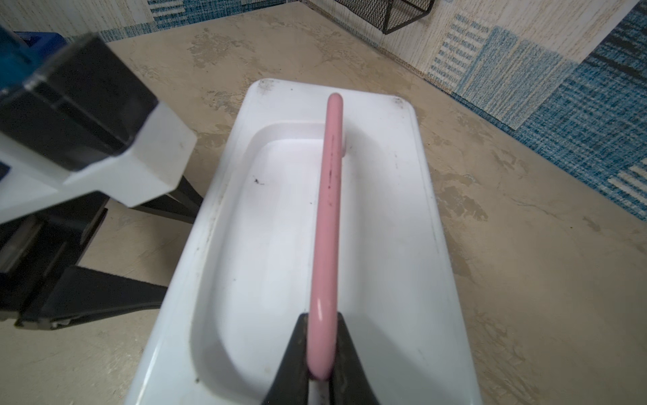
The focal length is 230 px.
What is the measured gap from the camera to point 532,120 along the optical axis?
38.9cm

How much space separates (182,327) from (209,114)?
0.321m

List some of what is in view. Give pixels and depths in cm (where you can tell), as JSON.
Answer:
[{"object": "white lid", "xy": [273, 245], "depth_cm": 12.4}, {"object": "pink handle", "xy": [327, 210]}]

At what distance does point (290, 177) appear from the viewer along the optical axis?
0.150m

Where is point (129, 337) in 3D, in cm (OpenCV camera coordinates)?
(-16.1, 10.9, 19.3)

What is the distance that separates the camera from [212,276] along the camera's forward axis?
0.109 meters

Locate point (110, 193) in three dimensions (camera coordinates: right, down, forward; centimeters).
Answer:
(-7.8, -0.2, 8.5)

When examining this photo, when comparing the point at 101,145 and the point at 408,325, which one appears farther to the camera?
the point at 408,325

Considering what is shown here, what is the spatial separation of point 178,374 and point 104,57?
0.351 feet

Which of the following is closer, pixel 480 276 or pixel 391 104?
pixel 391 104

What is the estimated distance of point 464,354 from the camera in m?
0.099

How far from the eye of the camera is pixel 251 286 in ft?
0.368

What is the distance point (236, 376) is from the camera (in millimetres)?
94

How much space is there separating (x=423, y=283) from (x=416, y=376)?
3.6cm

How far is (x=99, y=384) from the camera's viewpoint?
0.176 m

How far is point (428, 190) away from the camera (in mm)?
142

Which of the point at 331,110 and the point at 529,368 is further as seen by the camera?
the point at 529,368

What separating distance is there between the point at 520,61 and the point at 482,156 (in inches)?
6.42
